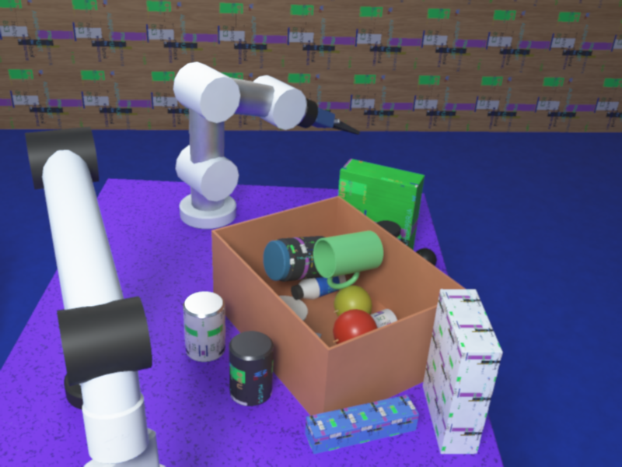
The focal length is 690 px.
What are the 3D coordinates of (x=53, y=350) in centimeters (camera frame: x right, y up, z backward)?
(-47.3, -21.5, -127.1)

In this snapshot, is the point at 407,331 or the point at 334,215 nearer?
the point at 407,331

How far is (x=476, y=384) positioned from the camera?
1034mm

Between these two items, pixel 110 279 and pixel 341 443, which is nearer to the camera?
pixel 110 279

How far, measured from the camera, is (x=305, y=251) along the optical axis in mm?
1342

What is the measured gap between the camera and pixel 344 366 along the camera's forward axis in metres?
1.094

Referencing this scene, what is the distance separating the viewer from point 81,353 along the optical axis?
0.667m

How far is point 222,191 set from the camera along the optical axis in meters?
1.638

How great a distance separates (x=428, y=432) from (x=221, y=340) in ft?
1.303

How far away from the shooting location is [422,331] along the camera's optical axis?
1173 mm

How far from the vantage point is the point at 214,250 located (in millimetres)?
1344

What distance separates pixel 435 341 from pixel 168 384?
1.535 ft

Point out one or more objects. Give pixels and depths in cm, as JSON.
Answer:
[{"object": "can", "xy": [204, 326], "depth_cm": 121.8}, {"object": "box", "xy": [361, 423], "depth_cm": 110.4}, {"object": "jar", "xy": [291, 258], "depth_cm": 132.4}]

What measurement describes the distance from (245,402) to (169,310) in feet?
1.008

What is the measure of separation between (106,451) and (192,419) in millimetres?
441

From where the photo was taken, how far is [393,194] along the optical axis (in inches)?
58.18

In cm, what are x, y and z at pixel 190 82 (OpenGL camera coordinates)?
(-26.5, 33.0, -151.7)

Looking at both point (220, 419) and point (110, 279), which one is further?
point (220, 419)
